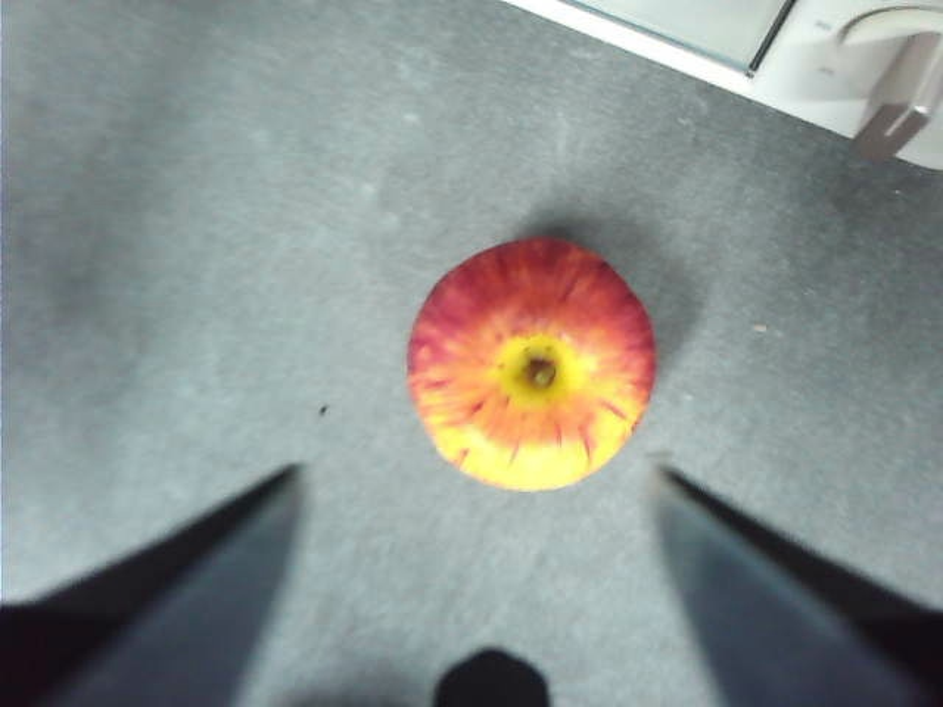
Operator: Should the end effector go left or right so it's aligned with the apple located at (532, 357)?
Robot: right
